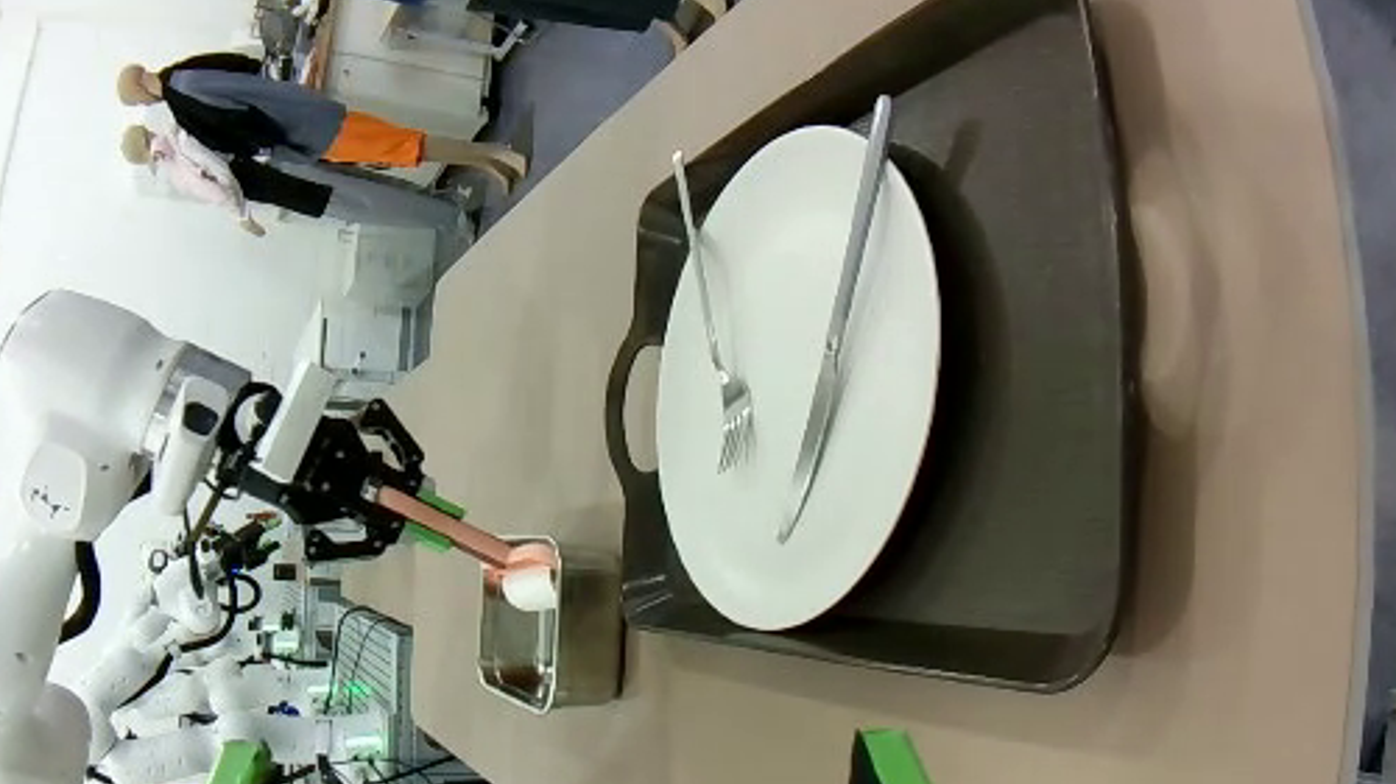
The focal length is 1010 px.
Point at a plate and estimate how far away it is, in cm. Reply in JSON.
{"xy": [780, 224], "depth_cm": 52.7}
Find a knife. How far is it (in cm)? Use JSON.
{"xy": [822, 405], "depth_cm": 47.9}
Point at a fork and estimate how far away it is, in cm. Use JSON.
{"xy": [735, 397], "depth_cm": 56.1}
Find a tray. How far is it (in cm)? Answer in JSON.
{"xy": [995, 584], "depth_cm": 38.6}
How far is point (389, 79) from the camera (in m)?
4.349
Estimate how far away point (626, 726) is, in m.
0.699
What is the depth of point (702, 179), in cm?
59.5
